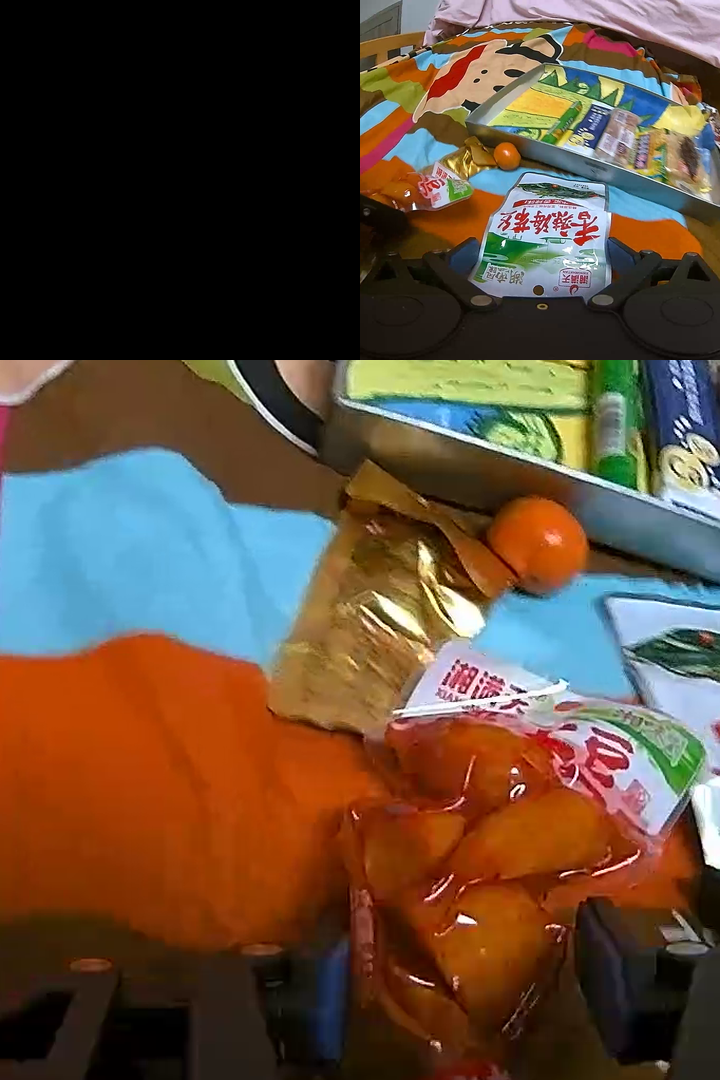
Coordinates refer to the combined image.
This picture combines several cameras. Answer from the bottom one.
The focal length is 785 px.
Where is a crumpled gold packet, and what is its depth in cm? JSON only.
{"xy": [373, 619], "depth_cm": 21.2}
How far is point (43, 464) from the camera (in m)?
0.19
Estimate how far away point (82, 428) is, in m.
0.20
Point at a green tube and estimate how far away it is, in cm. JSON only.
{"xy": [614, 384], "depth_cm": 30.0}
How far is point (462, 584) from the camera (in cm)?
23.7
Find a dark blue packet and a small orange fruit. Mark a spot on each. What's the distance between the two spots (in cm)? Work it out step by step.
Dark blue packet: at (685, 413), depth ≈ 32.2 cm
Small orange fruit: at (536, 545), depth ≈ 24.8 cm
Gap in the image plane ≈ 11.1 cm
Depth gap = 32.2 - 24.8 = 7.4 cm
Distance = √(gap in the image plane² + depth gap²) = √(11.1² + 7.4²) = 13.3 cm
